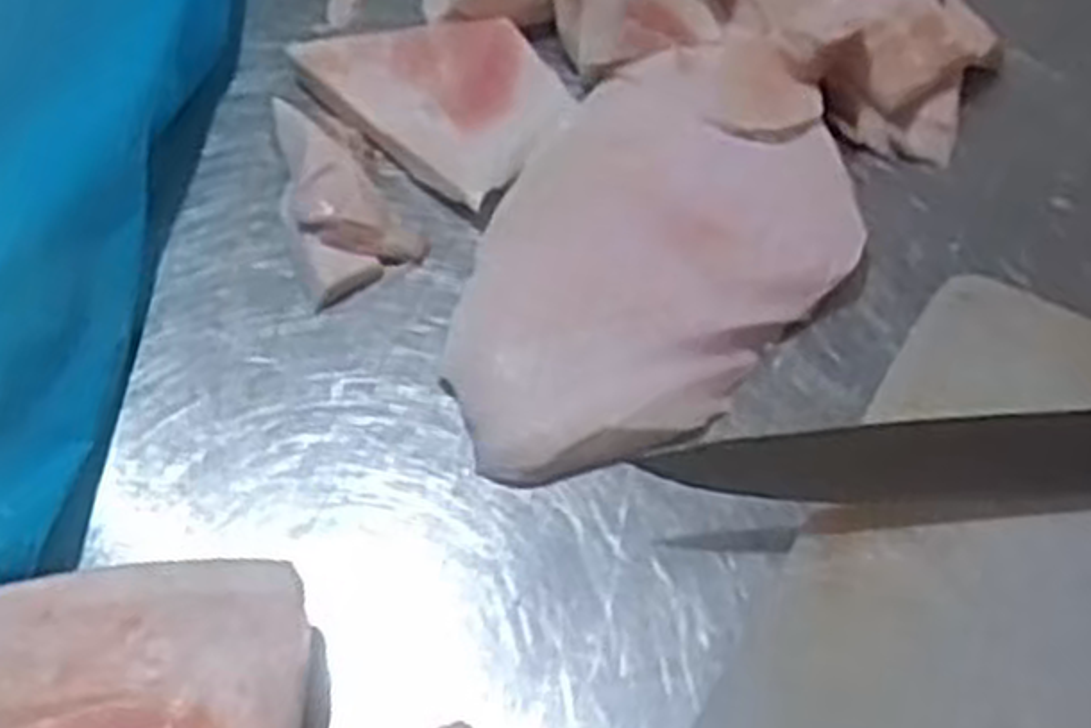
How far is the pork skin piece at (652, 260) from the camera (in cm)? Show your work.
Opposite edges: (816, 101), (476, 471)
Actual size: about 23.3 cm
Apparent size = sqrt((816 - 476)^2 + (471 - 101)^2) = 502 px
Focal length: about 1390 px
Distance = focal length * actual size / apparent size = 1390 * 23.3 / 502 = 64.5 cm
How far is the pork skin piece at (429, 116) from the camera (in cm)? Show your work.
Opposite edges: (289, 46), (487, 208)
Actual size: about 12.6 cm
Apparent size = sqrt((487 - 289)^2 + (208 - 46)^2) = 256 px
Distance = focal length * actual size / apparent size = 1390 * 12.6 / 256 = 68.4 cm
